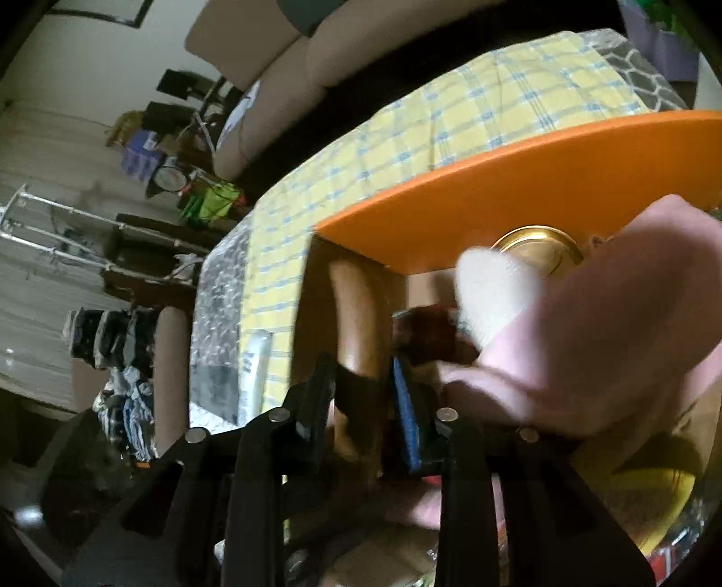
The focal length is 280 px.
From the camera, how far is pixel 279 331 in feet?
1.038

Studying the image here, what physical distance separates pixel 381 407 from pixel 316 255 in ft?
0.265

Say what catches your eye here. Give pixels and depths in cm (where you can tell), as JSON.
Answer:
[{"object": "orange box", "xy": [519, 181], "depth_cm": 8.5}, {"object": "pink plush toy", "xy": [587, 339]}]

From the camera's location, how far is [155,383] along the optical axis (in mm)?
896

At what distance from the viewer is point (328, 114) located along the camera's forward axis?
71.4cm

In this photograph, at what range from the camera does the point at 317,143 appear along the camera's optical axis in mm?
831

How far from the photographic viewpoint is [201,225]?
144.3 cm

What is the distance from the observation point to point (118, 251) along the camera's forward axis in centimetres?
117.4

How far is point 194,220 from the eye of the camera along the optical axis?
4.895 feet

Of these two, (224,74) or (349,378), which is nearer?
(349,378)

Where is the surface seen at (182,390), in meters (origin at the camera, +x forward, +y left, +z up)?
(0.897, 0.681, -0.380)

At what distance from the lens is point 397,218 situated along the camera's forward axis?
0.399ft

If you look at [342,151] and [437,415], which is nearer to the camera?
[437,415]

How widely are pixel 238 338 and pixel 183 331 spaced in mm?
764

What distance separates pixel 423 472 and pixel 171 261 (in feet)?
5.806

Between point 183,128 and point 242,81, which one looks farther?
point 183,128

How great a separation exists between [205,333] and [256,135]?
2.165 feet

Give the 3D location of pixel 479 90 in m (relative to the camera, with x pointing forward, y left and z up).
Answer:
(0.183, -0.108, 0.179)
